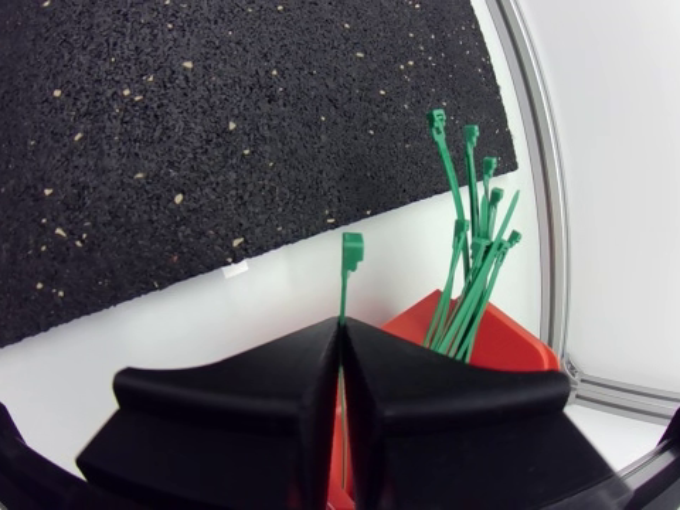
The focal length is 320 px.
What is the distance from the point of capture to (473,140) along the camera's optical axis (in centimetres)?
13.6

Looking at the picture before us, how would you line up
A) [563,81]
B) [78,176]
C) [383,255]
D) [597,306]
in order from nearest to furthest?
[78,176] < [383,255] < [563,81] < [597,306]

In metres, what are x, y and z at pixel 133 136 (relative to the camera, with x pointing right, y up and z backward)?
(-0.100, 0.055, -0.124)

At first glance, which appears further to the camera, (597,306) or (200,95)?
(597,306)

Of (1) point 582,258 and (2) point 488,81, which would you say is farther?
(1) point 582,258

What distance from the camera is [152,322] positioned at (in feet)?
0.481

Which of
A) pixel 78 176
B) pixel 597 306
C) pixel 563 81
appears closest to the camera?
pixel 78 176

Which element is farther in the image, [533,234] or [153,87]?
[533,234]

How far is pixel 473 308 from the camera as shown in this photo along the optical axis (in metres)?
0.168

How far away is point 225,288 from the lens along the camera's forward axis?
0.169m

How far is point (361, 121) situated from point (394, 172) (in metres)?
0.042

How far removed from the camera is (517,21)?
295 mm

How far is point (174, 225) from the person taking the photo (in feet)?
0.464

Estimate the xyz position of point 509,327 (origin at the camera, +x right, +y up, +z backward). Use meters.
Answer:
(0.099, -0.044, -0.168)

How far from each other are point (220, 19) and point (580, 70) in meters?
0.432

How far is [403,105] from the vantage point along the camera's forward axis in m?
0.214

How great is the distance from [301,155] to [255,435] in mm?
159

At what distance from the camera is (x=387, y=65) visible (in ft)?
0.667

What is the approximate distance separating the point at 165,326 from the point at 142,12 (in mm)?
173

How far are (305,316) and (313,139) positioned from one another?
10.8 centimetres

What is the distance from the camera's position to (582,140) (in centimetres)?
32.7

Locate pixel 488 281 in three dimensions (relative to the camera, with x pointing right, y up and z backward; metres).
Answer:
(0.083, -0.015, -0.168)

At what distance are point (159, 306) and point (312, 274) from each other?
93 mm
